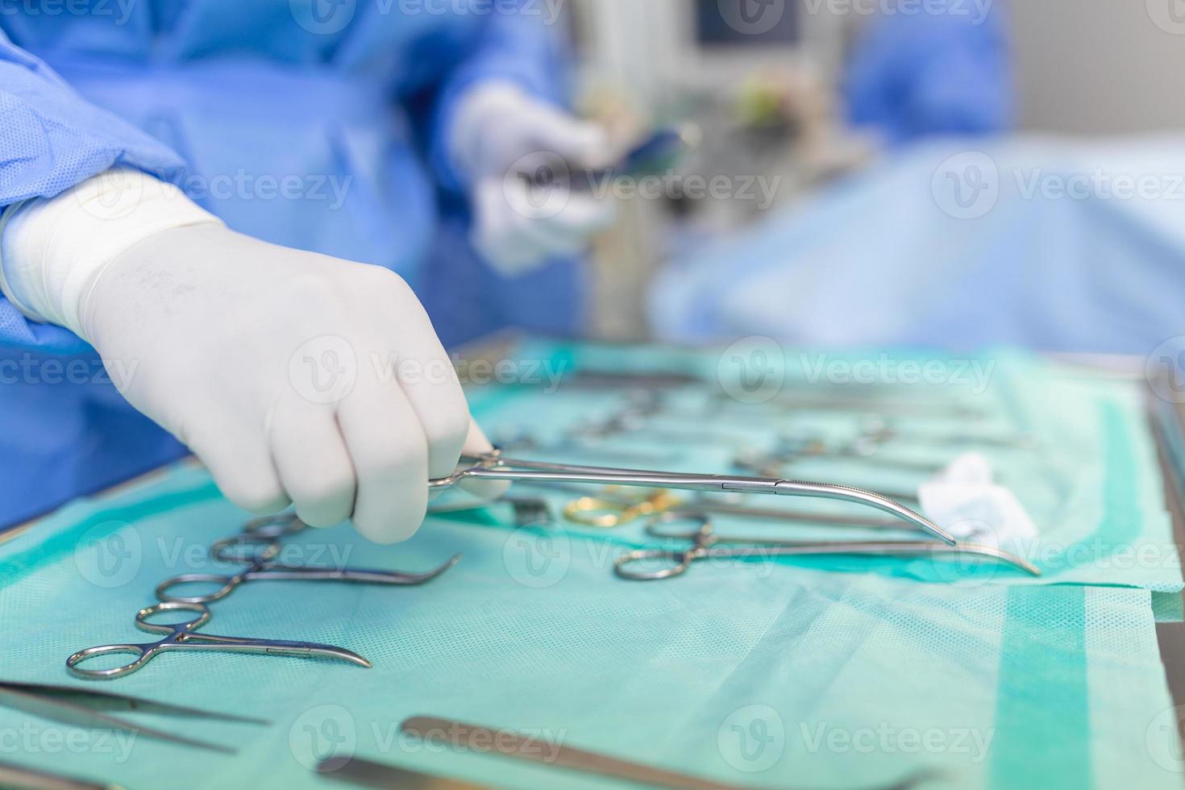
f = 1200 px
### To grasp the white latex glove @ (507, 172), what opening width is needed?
11.0 centimeters.

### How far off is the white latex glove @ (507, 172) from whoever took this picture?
72.6 centimeters.

